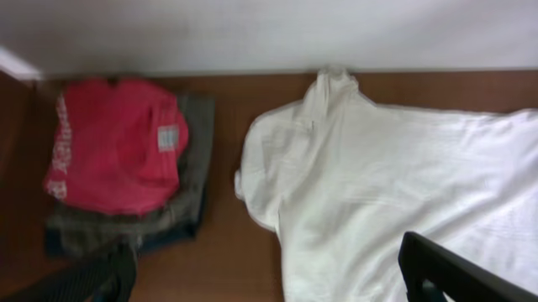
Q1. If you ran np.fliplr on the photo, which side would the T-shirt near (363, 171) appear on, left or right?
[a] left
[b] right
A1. a

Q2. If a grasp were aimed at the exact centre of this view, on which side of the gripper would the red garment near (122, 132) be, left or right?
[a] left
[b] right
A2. a

